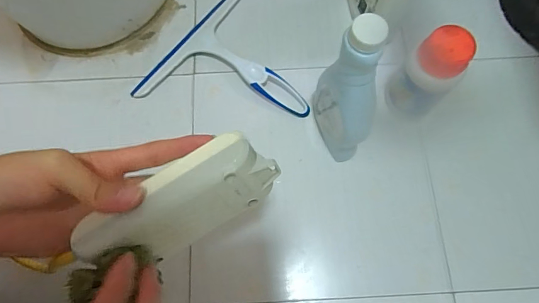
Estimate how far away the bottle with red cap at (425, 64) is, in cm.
42.0
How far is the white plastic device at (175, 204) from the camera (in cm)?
24.5
